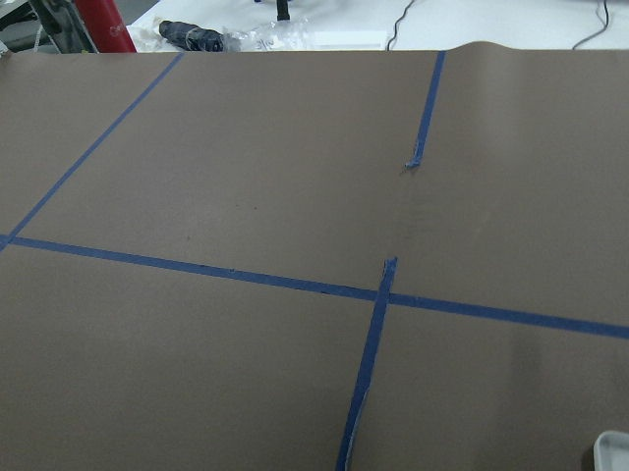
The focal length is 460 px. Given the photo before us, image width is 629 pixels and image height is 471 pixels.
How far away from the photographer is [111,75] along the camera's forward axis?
715mm

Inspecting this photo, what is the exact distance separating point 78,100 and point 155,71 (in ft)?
0.397

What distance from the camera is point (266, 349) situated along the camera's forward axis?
349mm

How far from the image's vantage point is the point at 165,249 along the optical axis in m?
0.438

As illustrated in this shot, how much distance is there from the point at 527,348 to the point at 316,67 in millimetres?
463

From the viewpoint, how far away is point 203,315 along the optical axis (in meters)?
0.380

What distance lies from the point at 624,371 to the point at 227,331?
28.1 centimetres

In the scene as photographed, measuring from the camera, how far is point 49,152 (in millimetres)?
590

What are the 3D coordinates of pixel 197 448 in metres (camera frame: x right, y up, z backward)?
(-0.079, -0.142, -0.308)

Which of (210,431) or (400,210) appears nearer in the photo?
(210,431)

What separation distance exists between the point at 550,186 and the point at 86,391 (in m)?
0.427

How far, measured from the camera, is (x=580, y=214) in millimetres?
388

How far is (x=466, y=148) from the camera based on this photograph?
1.530ft

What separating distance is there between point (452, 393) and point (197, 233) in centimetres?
27.4

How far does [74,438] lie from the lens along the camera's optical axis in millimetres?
328

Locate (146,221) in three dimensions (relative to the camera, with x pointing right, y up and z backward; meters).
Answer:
(-0.173, 0.017, -0.471)

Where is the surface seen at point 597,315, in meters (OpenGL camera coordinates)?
(0.201, -0.055, -0.325)

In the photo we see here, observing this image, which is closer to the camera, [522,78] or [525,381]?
[525,381]

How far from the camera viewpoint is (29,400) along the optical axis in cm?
35.4

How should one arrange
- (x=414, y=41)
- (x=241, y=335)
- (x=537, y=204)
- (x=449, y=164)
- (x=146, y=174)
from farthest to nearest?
(x=414, y=41) → (x=146, y=174) → (x=449, y=164) → (x=537, y=204) → (x=241, y=335)

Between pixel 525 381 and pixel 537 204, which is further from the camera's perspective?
pixel 537 204

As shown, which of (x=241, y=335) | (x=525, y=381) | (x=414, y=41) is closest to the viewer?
(x=525, y=381)

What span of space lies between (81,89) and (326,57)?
379 mm
